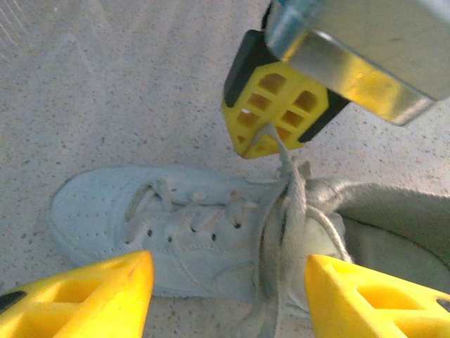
<question>Check the distance from my fingertips to the shoe seen at [223, 236]. (Unit: centimeters) Round it. Say it as you would aloud.</question>
<answer>Four centimetres</answer>
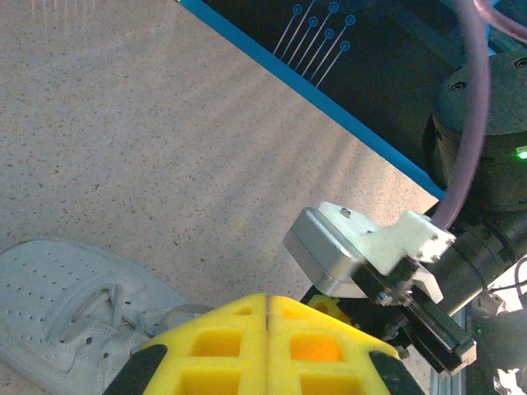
<question>Check the distance from my fingertips to the white shoe seen at [79, 304]. (Unit: centimeters) Round it. Say it as you would aloud.</question>
<answer>Sixteen centimetres</answer>
